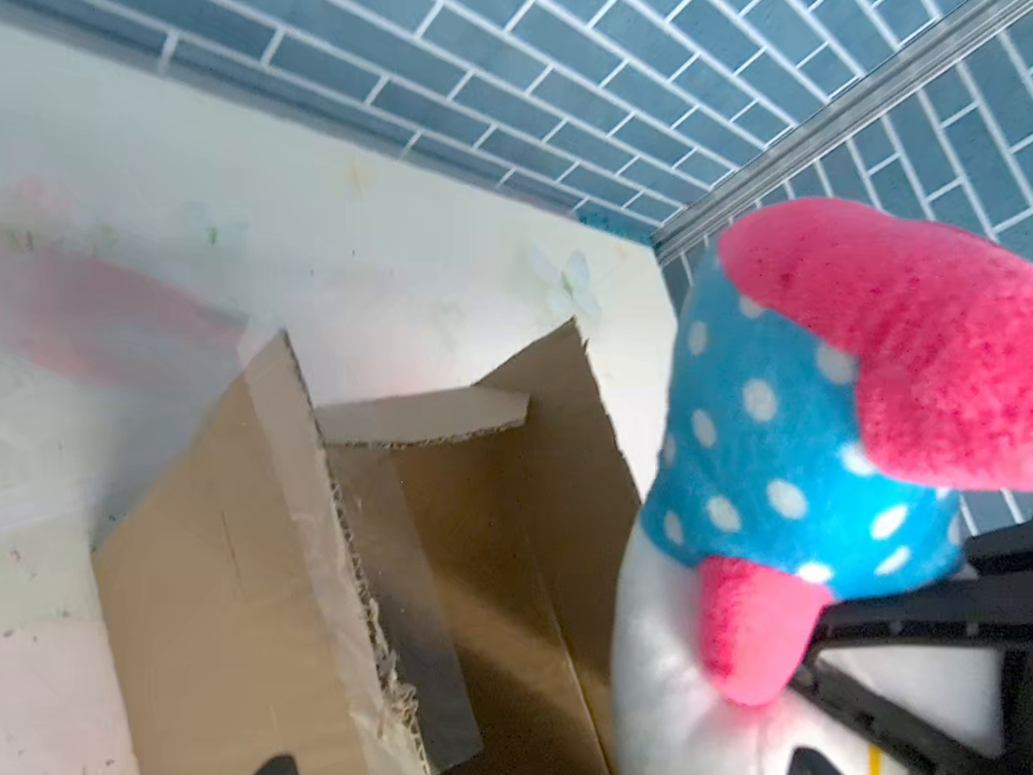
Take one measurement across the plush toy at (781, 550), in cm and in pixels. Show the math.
Physical span ≈ 14.2 cm
Endpoints: (621, 773), (999, 247)
Span in the image = √((999 − 621)² + (773 − 247)²) = 648 px
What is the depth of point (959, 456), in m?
0.115
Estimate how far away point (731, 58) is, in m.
0.662
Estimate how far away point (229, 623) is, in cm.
23.3
